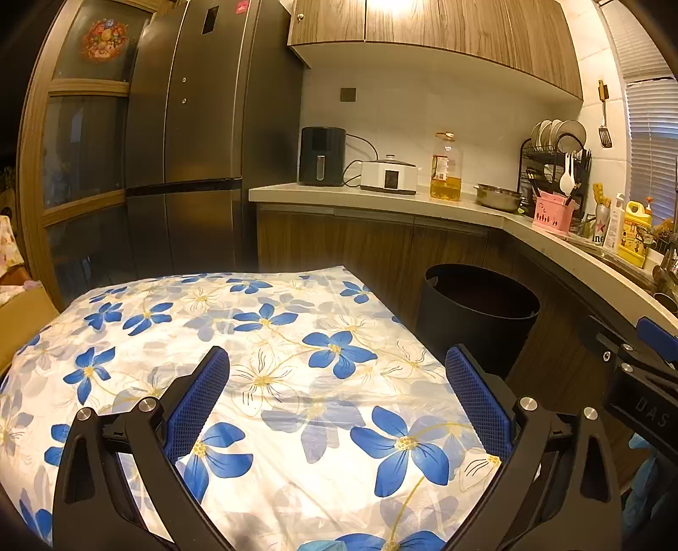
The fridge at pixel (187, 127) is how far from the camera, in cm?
77.3
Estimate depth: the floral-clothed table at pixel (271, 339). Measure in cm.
35.5
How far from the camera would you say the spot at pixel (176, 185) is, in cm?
88.4
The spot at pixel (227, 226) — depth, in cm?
90.9
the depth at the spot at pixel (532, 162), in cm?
108.7
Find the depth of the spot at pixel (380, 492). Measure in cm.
17.2
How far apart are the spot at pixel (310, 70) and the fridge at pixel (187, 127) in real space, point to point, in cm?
87.6
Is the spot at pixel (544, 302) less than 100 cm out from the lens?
Yep.
